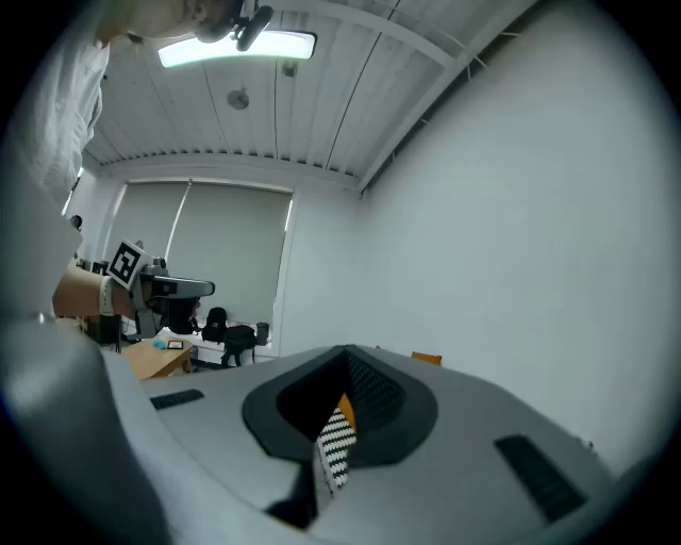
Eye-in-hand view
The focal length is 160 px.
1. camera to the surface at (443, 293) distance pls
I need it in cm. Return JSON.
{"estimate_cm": 88}
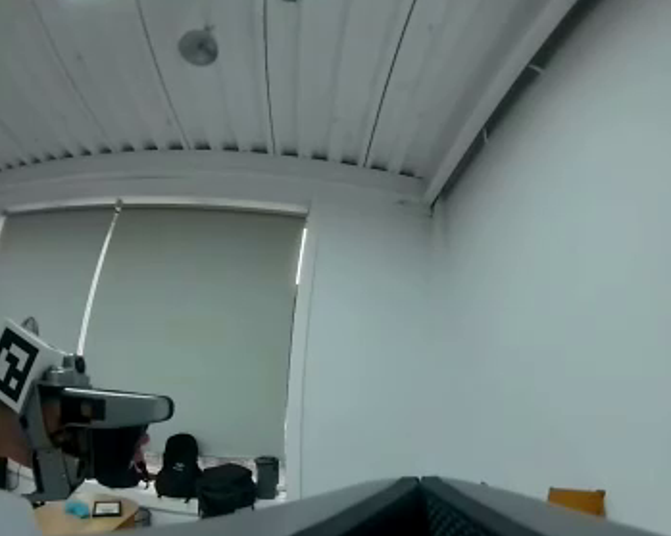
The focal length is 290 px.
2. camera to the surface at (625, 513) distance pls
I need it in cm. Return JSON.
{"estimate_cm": 34}
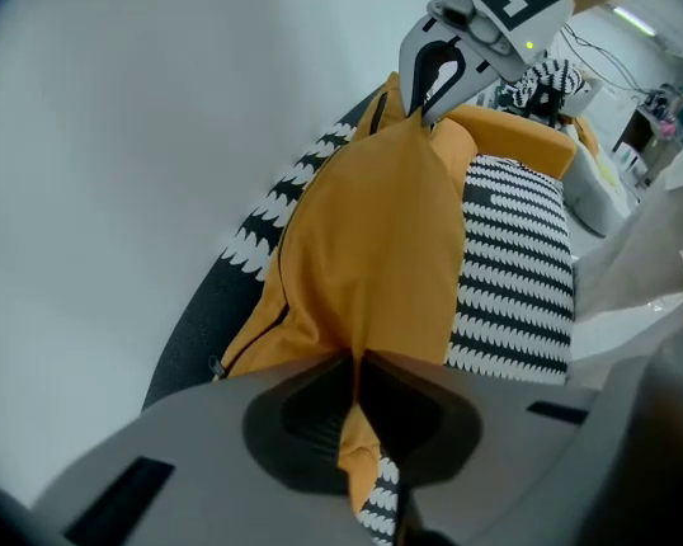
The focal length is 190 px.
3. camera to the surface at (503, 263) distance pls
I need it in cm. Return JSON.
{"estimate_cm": 38}
